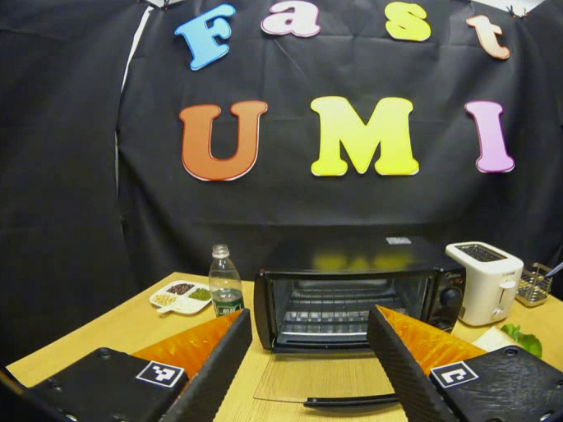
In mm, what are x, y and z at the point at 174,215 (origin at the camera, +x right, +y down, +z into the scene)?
(-357, 20, 825)

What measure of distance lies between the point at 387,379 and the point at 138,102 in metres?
1.093

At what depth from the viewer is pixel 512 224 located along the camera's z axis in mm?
626

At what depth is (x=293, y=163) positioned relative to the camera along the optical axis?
76.2 centimetres

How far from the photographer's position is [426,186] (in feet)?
2.252

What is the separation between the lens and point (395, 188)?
27.95 inches

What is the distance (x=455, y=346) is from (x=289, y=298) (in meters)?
0.448

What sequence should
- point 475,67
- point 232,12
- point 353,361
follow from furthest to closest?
point 232,12
point 475,67
point 353,361

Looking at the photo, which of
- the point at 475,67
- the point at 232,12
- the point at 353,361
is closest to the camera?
the point at 353,361

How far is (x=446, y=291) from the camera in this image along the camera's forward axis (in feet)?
1.018

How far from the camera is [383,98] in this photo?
713 mm

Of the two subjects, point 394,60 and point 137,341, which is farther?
point 394,60

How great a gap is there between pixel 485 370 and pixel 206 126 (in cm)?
88.5

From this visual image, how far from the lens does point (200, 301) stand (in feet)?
1.829

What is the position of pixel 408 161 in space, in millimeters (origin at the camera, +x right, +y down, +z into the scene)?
(375, -168, 705)

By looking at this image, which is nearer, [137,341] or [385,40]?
[137,341]

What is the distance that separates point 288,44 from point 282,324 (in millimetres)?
927

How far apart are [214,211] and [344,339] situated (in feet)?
1.916

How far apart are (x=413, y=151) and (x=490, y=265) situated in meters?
0.482

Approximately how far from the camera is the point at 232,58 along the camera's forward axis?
766 mm

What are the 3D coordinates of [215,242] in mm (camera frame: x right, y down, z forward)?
(-211, 115, 815)

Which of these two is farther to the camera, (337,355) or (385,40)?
(385,40)

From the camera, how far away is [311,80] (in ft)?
2.427
